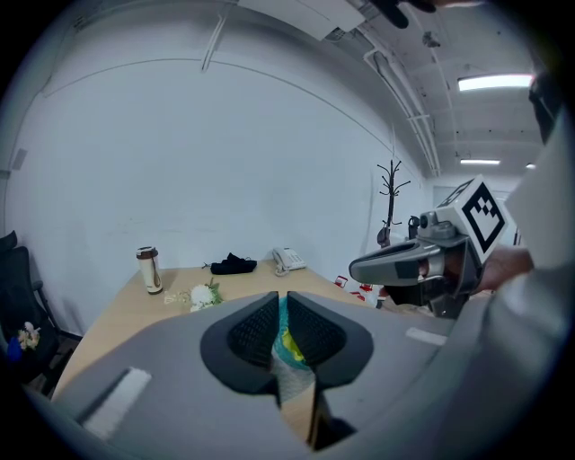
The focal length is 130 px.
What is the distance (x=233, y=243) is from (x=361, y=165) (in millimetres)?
1502

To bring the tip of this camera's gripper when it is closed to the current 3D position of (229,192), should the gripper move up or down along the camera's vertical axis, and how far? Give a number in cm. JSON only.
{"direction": "up", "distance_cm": 25.8}

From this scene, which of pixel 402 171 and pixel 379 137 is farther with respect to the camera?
pixel 402 171

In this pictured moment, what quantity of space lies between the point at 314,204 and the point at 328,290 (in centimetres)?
66.6

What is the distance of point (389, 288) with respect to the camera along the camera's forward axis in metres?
0.14

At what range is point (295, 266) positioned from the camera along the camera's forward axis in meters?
0.78

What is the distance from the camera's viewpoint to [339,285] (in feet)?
3.56

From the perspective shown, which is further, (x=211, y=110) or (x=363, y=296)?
(x=363, y=296)

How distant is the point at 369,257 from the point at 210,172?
0.82 meters

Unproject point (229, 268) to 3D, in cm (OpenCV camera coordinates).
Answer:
(-30.5, 22.3, 69.6)

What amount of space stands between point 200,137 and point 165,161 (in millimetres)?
237

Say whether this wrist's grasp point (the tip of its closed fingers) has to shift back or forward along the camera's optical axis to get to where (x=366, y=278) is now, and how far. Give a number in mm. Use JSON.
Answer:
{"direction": "forward", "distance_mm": 26}

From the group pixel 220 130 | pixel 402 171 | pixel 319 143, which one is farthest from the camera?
pixel 402 171

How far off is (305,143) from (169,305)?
124.4 centimetres

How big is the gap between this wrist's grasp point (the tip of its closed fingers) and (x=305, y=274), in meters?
0.67

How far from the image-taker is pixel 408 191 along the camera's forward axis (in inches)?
86.70

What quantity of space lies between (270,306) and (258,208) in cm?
77.6

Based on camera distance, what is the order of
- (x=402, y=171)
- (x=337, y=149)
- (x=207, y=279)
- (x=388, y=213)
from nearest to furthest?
(x=207, y=279), (x=337, y=149), (x=388, y=213), (x=402, y=171)

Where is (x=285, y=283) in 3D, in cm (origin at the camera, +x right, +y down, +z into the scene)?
(0.1, 27.2, 63.1)

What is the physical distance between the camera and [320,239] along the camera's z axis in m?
1.11

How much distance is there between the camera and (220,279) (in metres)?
0.61

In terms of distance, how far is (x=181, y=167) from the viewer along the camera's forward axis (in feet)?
1.94

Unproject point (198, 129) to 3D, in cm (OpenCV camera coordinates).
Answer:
(-49.5, -56.1, 59.0)

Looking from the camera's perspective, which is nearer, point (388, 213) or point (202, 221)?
point (202, 221)

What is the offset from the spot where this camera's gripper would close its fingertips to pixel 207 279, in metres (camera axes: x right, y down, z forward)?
(-0.391, 0.203, 0.478)

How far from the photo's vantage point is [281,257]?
2.635 ft

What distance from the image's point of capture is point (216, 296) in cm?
38.8
